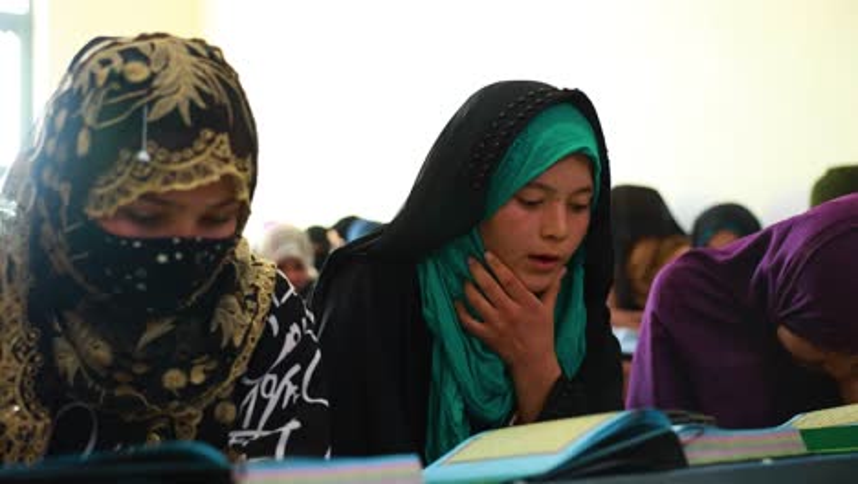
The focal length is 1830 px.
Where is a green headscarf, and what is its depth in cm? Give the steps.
Position in the image: (448, 270)
Endpoints: (437, 457), (561, 105)
Size in the image = sqrt((561 - 437)^2 + (457 - 105)^2) = 373 px
Actual size ≈ 47.0 cm
Depth = focal length * actual size / size in the image = 1830 * 47.0 / 373 = 230.6 cm
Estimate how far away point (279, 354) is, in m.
1.959
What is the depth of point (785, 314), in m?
2.465
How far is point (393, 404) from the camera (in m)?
2.262
